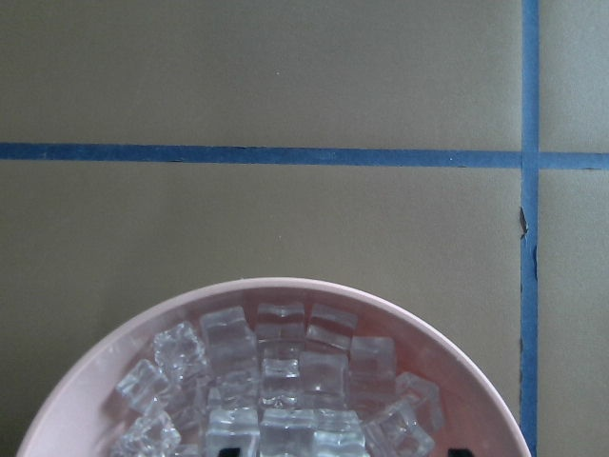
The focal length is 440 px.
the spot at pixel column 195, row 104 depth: 26.3 cm
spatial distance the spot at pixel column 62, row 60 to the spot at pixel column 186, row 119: 8.2 cm
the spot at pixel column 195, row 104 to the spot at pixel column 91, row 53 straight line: 6.9 cm
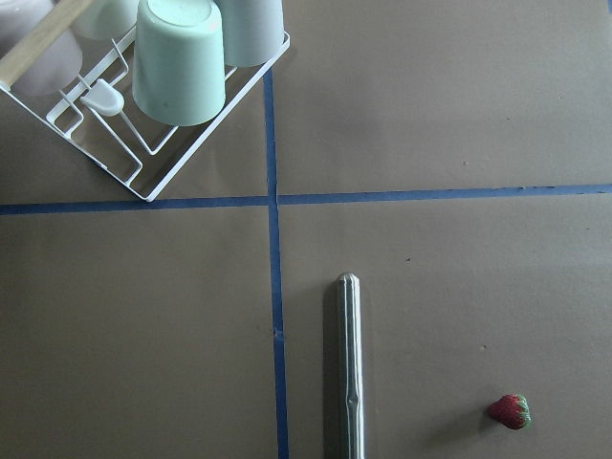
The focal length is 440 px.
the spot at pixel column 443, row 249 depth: 45.6 cm
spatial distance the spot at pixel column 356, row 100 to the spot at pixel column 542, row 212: 23.0 cm
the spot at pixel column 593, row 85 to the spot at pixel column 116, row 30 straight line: 49.9 cm
